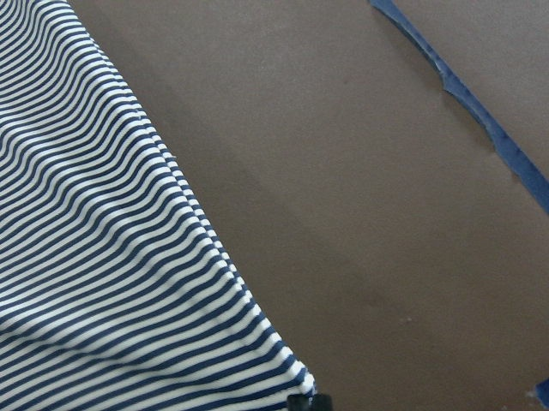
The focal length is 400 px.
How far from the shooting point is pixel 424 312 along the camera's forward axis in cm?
18.8

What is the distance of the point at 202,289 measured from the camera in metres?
0.170

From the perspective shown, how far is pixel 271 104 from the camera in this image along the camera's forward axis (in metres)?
0.224

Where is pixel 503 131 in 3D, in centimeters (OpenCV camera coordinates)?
(11.5, -3.7, 20.0)

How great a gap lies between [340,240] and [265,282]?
4.4cm

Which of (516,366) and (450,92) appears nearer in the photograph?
(516,366)

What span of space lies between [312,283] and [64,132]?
156 mm

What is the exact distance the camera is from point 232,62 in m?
0.234

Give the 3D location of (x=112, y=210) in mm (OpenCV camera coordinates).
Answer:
(-79, 3, 192)

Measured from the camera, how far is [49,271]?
0.192m

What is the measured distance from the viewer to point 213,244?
0.173 metres

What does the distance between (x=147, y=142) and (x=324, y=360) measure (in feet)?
0.448

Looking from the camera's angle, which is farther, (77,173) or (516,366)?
(77,173)

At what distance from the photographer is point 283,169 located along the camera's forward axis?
0.214 m

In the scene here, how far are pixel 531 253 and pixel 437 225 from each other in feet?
0.142

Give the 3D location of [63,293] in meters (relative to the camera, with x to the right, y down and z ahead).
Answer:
(-0.099, 0.042, 0.186)

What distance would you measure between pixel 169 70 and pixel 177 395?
0.586 ft

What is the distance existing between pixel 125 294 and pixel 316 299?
0.295 ft

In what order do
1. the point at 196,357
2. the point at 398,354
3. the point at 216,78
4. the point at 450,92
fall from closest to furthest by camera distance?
the point at 196,357, the point at 398,354, the point at 450,92, the point at 216,78

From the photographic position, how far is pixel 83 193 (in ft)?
0.652

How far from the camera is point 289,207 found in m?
0.209

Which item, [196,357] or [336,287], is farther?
[336,287]

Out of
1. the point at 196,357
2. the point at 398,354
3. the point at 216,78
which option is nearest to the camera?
the point at 196,357
